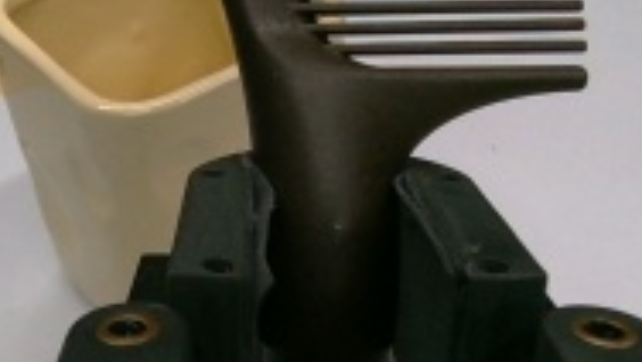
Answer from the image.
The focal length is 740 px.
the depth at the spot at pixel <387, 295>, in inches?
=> About 4.0 inches from the camera.
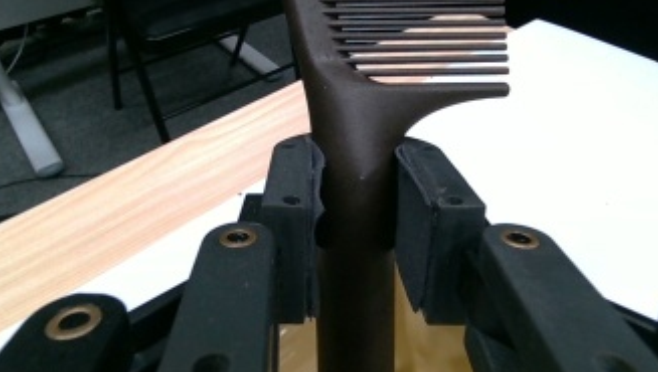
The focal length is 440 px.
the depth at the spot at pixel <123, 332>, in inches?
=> About 2.4 inches from the camera.
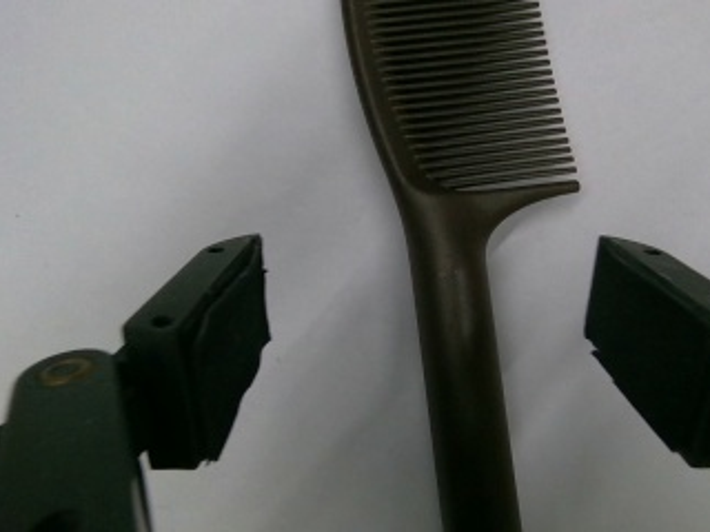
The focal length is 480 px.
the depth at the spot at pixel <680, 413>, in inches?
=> About 2.8 inches from the camera.
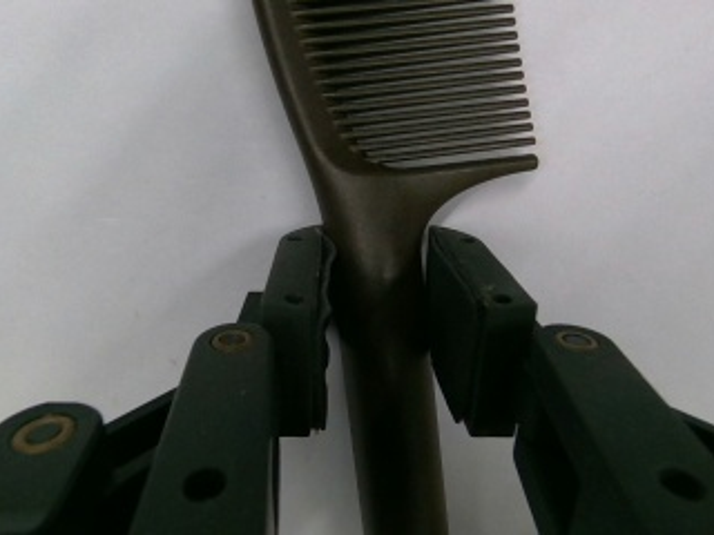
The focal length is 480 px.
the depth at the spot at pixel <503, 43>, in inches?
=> About 3.5 inches from the camera.
